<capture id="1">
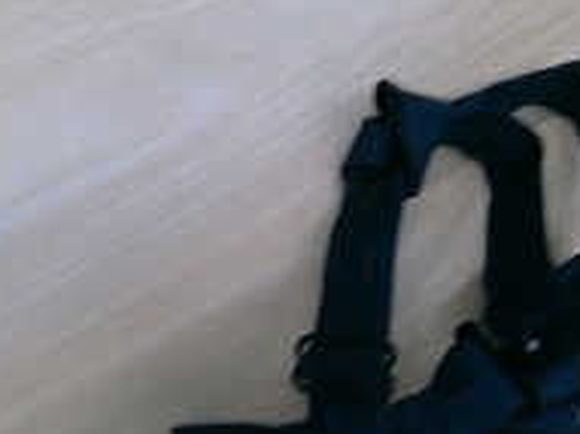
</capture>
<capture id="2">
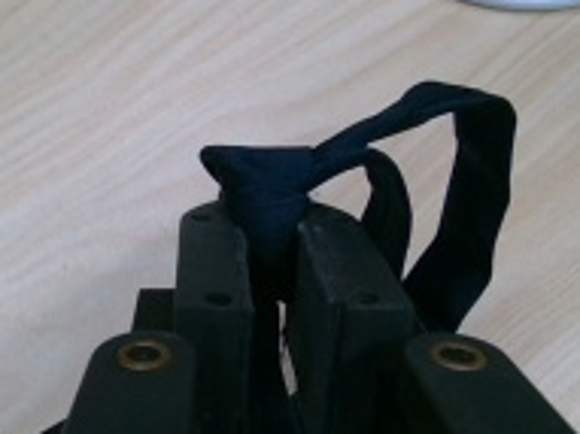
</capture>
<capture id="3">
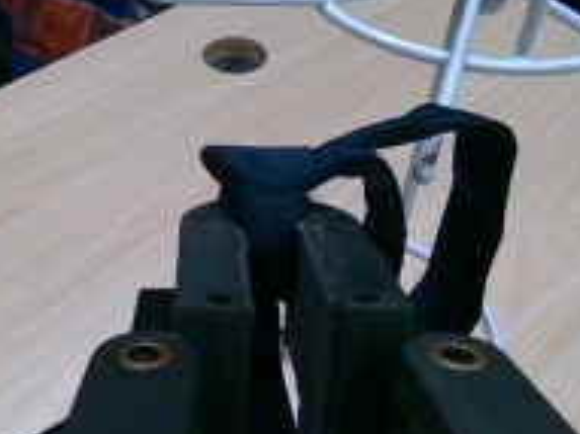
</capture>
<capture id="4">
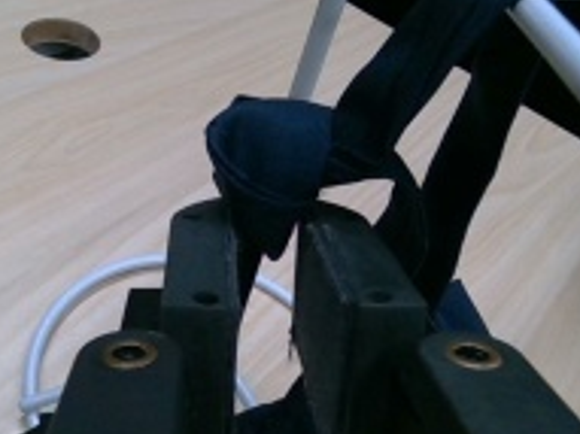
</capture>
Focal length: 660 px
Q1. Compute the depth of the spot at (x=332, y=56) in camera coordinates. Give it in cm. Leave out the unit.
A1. 50.4

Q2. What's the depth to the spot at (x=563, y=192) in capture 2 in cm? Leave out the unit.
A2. 22.2

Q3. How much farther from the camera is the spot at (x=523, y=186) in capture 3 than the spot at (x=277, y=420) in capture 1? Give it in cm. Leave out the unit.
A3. 29.0

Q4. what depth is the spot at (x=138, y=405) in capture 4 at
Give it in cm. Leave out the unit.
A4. 6.4

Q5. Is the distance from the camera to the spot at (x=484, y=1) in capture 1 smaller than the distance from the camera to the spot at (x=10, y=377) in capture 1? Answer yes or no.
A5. No

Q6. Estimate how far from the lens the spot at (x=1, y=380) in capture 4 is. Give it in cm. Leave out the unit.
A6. 24.1

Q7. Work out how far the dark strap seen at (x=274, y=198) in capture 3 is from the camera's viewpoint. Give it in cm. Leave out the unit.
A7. 11.0

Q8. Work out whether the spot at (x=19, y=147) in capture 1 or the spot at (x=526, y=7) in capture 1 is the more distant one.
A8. spot at (x=526, y=7) in capture 1

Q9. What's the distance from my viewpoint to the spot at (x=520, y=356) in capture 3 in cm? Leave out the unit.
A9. 35.1

